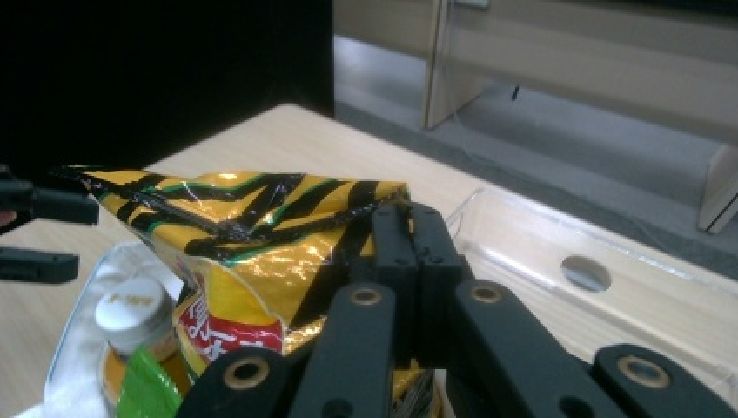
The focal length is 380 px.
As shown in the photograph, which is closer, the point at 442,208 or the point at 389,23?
the point at 442,208

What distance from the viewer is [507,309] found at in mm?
67

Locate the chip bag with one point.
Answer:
[253,234]

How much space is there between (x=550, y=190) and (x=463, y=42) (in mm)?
698

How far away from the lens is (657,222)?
1400 mm

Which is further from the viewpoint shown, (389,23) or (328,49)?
(389,23)

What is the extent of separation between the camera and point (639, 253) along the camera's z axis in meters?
0.42

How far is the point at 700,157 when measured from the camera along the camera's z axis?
1.73 metres

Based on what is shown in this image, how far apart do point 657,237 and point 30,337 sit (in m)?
1.67

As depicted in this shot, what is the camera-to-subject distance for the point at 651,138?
1855mm

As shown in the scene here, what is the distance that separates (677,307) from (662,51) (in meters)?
1.17

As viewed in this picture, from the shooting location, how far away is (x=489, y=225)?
0.45m

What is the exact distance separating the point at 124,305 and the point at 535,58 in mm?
1572

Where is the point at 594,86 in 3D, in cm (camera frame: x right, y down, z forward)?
(80.7, -44.1, 134.4)

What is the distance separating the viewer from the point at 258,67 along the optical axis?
1479mm

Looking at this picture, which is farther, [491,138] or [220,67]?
[491,138]

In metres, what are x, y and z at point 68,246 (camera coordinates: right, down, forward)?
(-0.334, 0.041, 0.419)

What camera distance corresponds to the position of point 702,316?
0.36m
